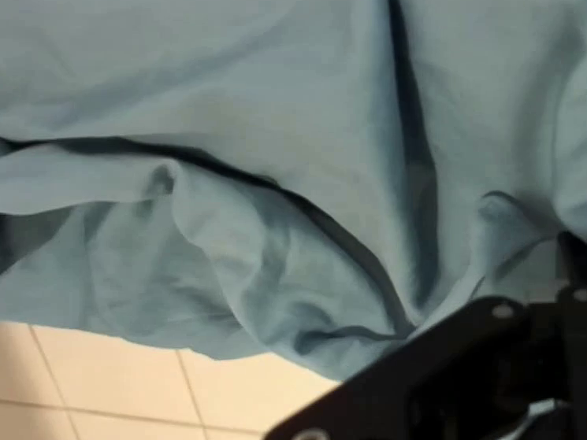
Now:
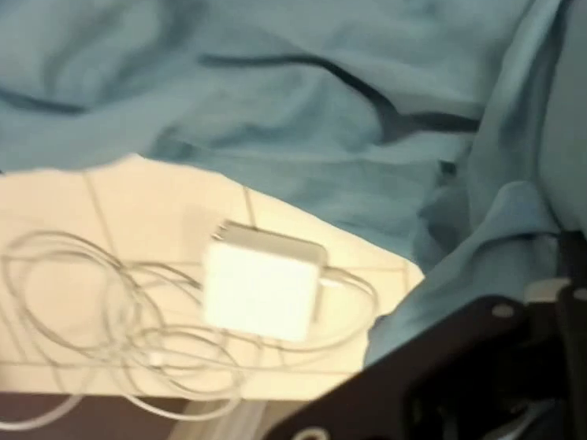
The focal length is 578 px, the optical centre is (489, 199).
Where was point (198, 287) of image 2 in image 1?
out of view
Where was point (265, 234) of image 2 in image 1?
out of view
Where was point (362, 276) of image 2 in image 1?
out of view
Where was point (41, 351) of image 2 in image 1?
out of view
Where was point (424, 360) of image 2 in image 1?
on the gripper
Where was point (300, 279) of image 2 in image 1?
out of view
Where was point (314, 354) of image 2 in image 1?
out of view
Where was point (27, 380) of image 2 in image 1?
out of view
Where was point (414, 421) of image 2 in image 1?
on the gripper
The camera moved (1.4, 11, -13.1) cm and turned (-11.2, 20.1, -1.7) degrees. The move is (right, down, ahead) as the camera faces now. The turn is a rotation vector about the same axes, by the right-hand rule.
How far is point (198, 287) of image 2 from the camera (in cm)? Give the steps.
Match in image 1: out of view, so can't triangulate
Estimated depth ≈ 46.0 cm
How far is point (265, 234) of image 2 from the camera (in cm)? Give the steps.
Match in image 1: out of view, so can't triangulate
Estimated depth ≈ 43.2 cm
